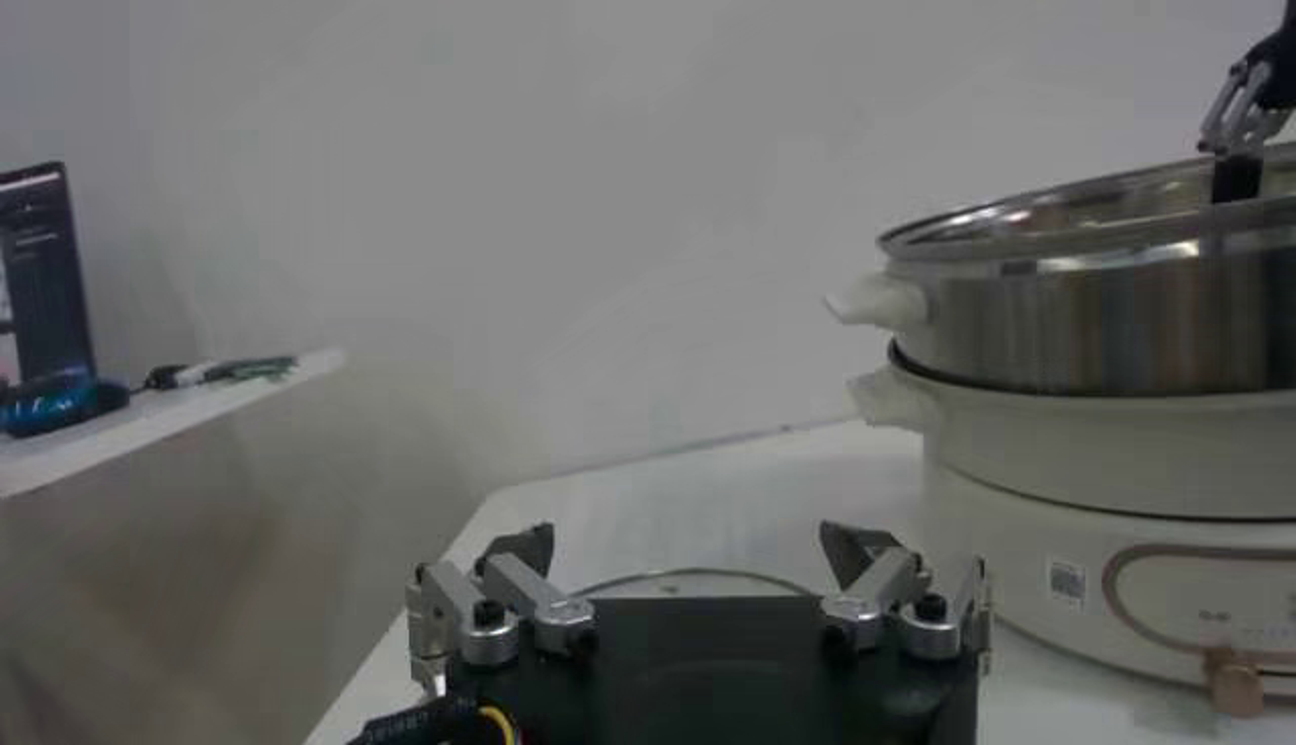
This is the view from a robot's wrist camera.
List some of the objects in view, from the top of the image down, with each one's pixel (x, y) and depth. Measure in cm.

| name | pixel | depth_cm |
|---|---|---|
| stainless steel steamer pot | [1130, 284] | 26.0 |
| black monitor | [43, 310] | 68.8 |
| white electric cooker | [1096, 379] | 27.9 |
| blue computer mouse | [43, 405] | 49.1 |

